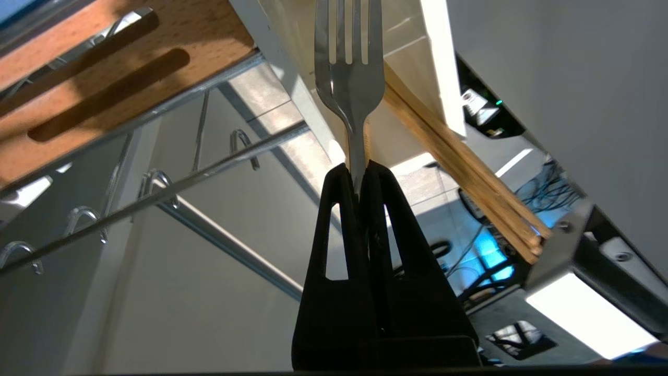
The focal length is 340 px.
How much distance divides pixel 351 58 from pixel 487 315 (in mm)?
340

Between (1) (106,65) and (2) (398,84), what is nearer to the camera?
(1) (106,65)

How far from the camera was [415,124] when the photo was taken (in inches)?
7.86

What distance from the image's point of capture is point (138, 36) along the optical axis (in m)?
0.133

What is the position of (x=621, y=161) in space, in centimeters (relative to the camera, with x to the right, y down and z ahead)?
(13.4, -1.4, 15.6)

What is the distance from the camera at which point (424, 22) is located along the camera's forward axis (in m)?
0.152

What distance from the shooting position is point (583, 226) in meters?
0.312

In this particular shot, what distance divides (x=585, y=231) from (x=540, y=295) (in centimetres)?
7.4

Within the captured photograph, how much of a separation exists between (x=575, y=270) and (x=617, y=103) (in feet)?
0.695

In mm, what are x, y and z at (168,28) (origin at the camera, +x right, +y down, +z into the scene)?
(-65, -65, 132)

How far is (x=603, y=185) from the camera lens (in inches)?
6.70

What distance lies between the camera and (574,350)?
0.361m

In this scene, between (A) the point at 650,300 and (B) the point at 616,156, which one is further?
(A) the point at 650,300

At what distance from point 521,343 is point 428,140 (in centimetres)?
31.9

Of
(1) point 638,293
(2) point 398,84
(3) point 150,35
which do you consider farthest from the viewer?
(1) point 638,293

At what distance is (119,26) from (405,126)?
14.9 centimetres

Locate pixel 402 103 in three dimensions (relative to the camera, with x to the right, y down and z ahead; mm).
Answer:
(40, -53, 199)

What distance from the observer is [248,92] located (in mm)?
805

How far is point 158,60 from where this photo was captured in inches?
5.55

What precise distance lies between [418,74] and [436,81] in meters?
0.011

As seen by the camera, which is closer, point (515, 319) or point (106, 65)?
point (106, 65)

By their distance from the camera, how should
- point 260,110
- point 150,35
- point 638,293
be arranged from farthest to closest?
point 260,110 > point 638,293 > point 150,35

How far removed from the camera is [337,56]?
0.418ft
